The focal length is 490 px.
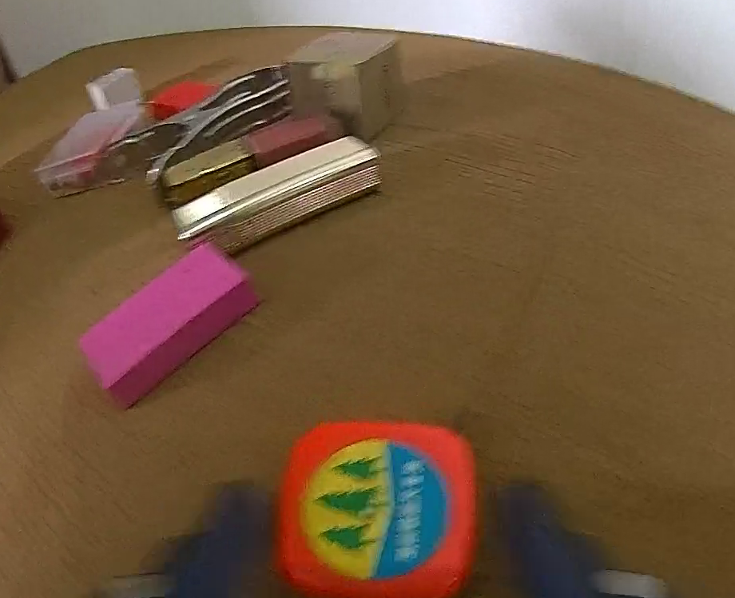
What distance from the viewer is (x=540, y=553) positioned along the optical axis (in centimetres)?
7.9

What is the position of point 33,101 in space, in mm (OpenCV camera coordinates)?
(-380, -241, 441)

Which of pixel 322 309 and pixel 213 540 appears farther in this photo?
pixel 322 309

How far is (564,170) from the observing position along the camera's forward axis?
0.216 metres

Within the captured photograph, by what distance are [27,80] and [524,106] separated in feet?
2.202

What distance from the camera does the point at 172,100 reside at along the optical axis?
0.911 feet

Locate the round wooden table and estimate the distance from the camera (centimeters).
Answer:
[661,300], 16.1 centimeters

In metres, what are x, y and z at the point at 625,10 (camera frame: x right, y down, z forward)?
(0.174, -0.209, 0.267)

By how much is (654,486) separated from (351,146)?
170 millimetres

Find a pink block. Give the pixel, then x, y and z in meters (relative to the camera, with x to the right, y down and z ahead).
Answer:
[170,320], at (-0.065, 0.006, 0.154)

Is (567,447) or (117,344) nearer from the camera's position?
(567,447)

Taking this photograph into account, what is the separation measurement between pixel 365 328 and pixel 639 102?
241mm

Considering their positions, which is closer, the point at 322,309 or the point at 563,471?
the point at 563,471

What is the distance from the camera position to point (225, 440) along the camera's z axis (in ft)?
0.470

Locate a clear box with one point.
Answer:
(91, 153)

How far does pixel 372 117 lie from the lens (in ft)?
0.757

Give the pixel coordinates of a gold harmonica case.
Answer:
[276, 201]

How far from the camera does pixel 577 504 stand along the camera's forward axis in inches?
4.65

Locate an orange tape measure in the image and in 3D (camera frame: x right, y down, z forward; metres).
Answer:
(376, 513), at (0.002, 0.045, 0.098)

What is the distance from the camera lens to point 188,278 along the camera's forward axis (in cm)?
16.5

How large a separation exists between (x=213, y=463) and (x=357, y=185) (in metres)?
0.124

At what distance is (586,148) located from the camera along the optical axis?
0.229 metres
